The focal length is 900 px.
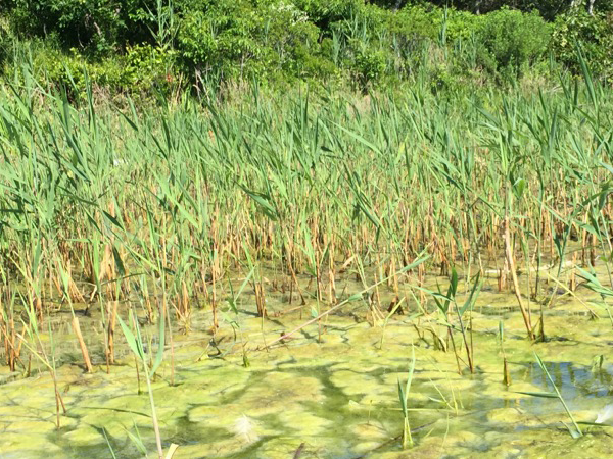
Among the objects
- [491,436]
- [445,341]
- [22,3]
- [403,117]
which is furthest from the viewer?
[22,3]

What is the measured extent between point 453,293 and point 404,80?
11.7ft

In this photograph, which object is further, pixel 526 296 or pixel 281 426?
pixel 526 296

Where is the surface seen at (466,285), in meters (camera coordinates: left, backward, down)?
(-0.75, -4.17, 0.26)

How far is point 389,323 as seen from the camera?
360 centimetres

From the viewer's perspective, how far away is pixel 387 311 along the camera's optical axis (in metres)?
3.82

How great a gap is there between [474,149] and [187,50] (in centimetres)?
693

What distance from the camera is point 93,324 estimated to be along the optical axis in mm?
3751

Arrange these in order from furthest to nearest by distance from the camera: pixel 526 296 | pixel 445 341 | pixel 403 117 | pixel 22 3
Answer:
1. pixel 22 3
2. pixel 403 117
3. pixel 526 296
4. pixel 445 341

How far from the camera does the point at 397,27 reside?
44.7ft

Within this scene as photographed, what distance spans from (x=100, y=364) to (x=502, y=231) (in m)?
2.06

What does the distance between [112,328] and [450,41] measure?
10975 mm

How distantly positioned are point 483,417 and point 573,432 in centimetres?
28

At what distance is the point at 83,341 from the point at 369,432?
119 centimetres

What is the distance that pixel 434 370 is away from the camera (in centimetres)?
300

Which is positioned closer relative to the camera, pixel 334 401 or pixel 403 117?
pixel 334 401

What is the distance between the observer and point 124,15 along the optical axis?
539 inches

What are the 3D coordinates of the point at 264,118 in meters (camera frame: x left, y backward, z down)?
(0.22, -4.67, -0.57)

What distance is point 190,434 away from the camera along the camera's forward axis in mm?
2543

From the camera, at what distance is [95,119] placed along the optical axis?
4067 mm

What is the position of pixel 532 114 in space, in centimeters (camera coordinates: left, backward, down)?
(-109, -431, -55)

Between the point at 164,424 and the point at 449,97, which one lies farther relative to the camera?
the point at 449,97

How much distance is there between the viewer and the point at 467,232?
4.63 metres
